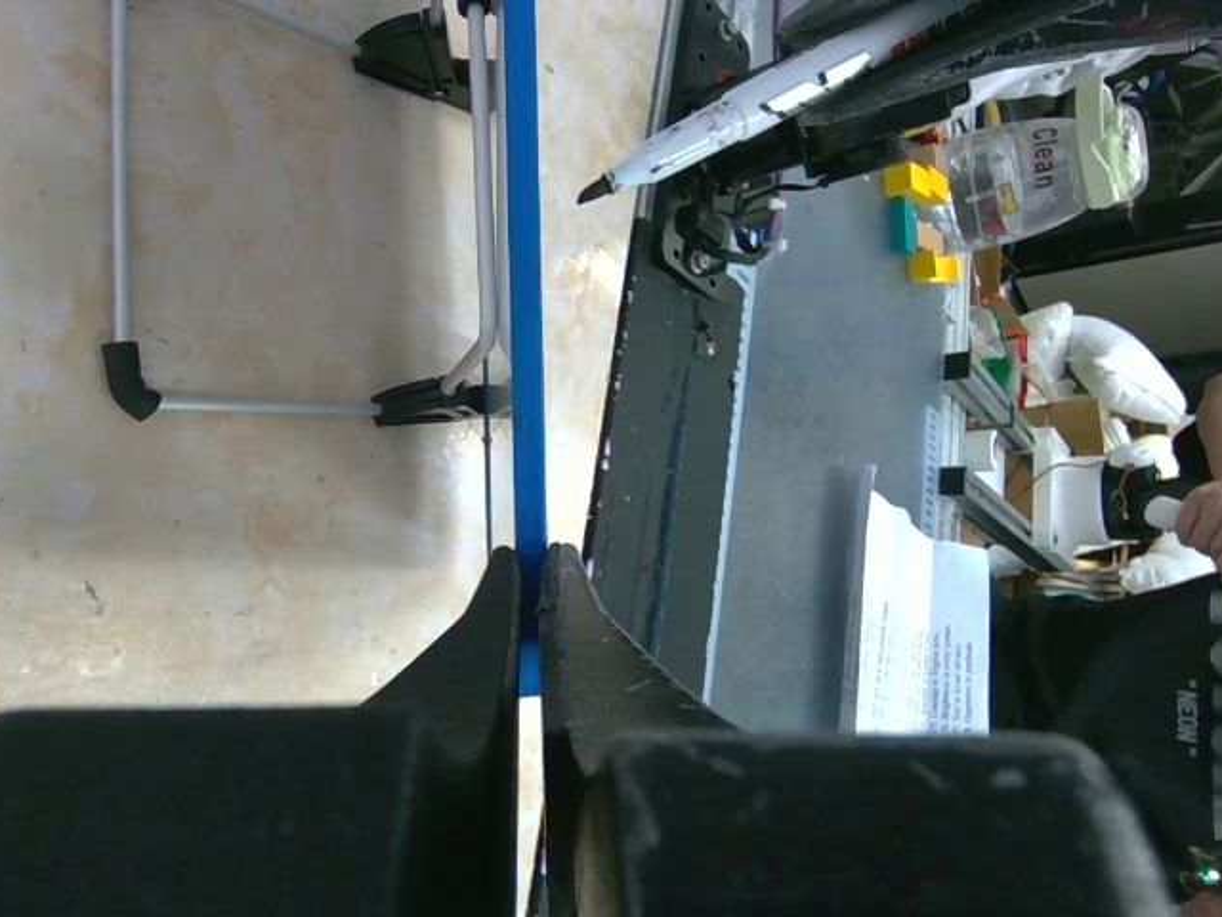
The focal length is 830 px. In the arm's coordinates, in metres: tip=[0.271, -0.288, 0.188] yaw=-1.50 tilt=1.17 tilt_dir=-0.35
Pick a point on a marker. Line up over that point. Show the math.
Marker: pixel (783, 86)
Going straight down, the gripper lands at: (169, 566)
Offset right in the picture ≈ 0.035 m
Offset up in the picture ≈ 0.093 m
Picture right, in the arm's axes = (cos(yaw), sin(yaw)) = (cos(-1.50), sin(-1.50)) = (0.071, -0.997)
Picture up, in the arm's axes = (-sin(yaw), cos(yaw)) = (0.997, 0.071)
Move = offset right * picture right + offset up * picture up = 0.035 * (0.071, -0.997) + 0.093 * (0.997, 0.071) = (0.095, -0.028) m
Target = tip + move = (0.271, -0.288) + (0.095, -0.028) = (0.366, -0.316) m
Distance to move = sqrt(0.095^2 + (-0.028)^2) = 0.099 m
Already lined up (within 0.02 m)? 0.099 >= 0.02, so no
